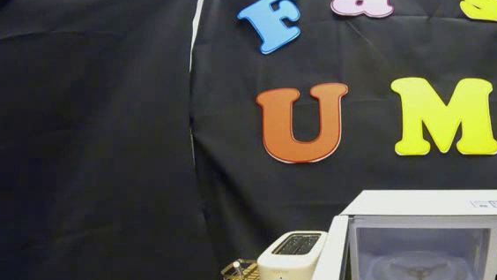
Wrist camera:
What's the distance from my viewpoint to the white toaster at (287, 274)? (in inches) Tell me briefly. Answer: The distance between the lens and the white toaster at (287, 274) is 18.4 inches.
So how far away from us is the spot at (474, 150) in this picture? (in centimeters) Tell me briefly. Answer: The distance from the camera to the spot at (474, 150) is 67.7 centimeters.
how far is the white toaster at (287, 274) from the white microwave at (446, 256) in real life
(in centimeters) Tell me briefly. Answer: The white microwave at (446, 256) and the white toaster at (287, 274) are 40.7 centimeters apart.
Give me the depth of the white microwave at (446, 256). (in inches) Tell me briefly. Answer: The white microwave at (446, 256) appears at a camera distance of 19.5 inches.
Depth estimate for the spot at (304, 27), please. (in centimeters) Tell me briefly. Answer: The spot at (304, 27) lies at roughly 98.4 centimeters from the camera.
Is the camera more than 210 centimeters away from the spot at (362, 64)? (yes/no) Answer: No.
